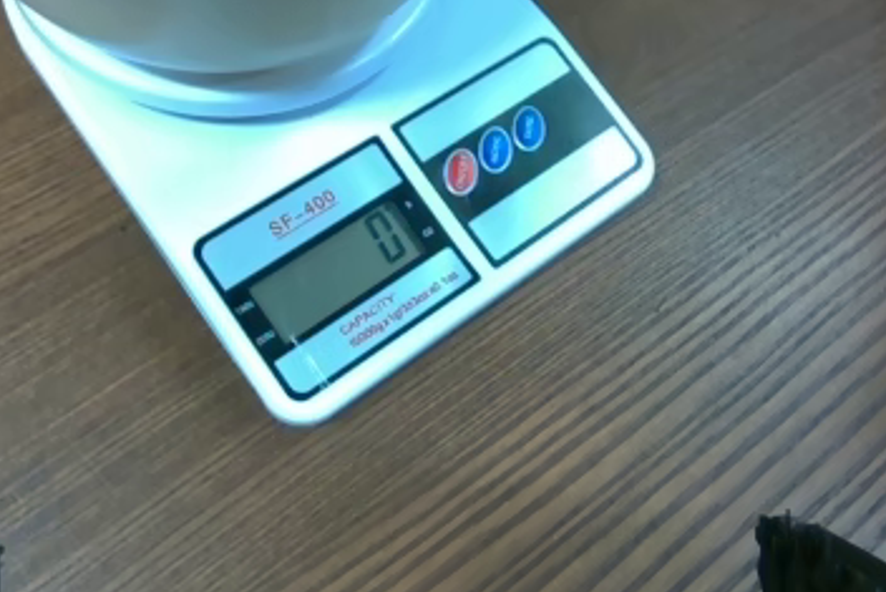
width (the display near (328,278)): 20mm
the scale near (361,187) distance from lens: 250mm
real distance the scale near (361,187) to the display near (328,278): 31mm
object length the display near (328,278): 50mm
